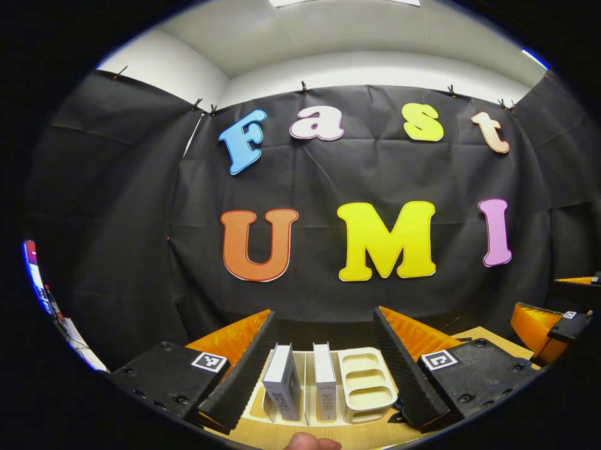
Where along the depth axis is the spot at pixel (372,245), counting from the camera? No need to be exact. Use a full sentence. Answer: The camera sees the spot at pixel (372,245) at a depth of 568 mm.
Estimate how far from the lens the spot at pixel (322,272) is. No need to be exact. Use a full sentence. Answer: The camera sees the spot at pixel (322,272) at a depth of 591 mm.
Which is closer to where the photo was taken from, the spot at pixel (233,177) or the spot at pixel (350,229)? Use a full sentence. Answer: Of the spot at pixel (233,177) and the spot at pixel (350,229), the lower depth value goes to the spot at pixel (350,229).
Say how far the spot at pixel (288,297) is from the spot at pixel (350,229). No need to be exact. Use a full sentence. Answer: The real-world distance between the spot at pixel (288,297) and the spot at pixel (350,229) is approximately 318 mm.
